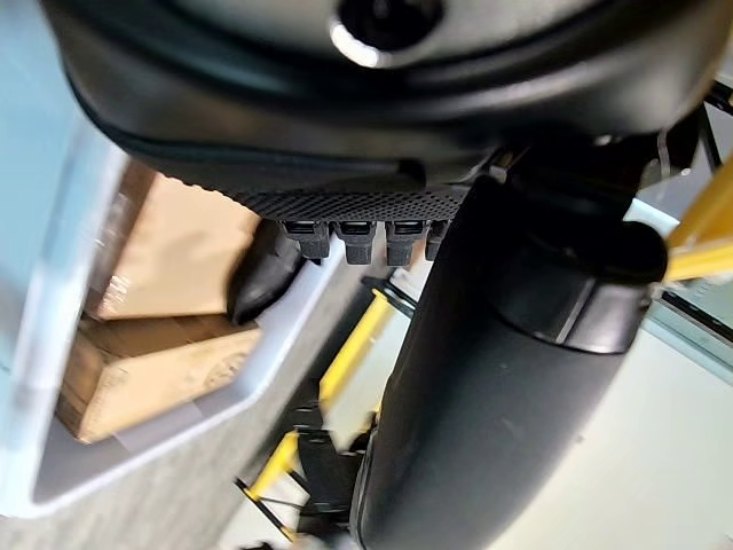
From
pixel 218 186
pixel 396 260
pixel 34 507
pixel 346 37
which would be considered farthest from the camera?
pixel 34 507

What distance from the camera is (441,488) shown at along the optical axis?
71 mm

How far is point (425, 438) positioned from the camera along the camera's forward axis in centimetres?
6.6

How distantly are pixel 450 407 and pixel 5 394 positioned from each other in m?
0.398

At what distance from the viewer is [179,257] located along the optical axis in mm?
434

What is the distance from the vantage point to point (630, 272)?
0.047 m

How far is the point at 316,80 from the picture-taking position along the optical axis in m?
0.043

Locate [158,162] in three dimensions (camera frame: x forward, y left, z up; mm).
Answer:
(57, 37, 21)

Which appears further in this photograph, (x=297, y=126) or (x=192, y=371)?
(x=192, y=371)

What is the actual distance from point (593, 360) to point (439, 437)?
30 millimetres

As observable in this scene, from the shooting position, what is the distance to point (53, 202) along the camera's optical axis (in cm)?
23.6

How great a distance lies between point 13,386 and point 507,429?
388 mm

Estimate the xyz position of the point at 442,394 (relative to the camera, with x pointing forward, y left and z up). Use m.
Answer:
(0.061, -0.010, -0.018)

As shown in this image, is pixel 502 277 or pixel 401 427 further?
pixel 401 427

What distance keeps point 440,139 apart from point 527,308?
0.089ft

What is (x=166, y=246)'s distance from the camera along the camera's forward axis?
0.415 metres

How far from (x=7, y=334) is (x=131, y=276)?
5.61 inches

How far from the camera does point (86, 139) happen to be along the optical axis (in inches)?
8.61

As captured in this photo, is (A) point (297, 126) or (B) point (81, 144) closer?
(A) point (297, 126)

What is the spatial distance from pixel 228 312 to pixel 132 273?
0.150 meters

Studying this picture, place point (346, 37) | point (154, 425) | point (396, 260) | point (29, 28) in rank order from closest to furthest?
point (346, 37), point (396, 260), point (29, 28), point (154, 425)

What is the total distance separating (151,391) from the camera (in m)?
0.459

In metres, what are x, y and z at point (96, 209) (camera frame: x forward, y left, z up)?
(0.228, 0.189, 0.054)
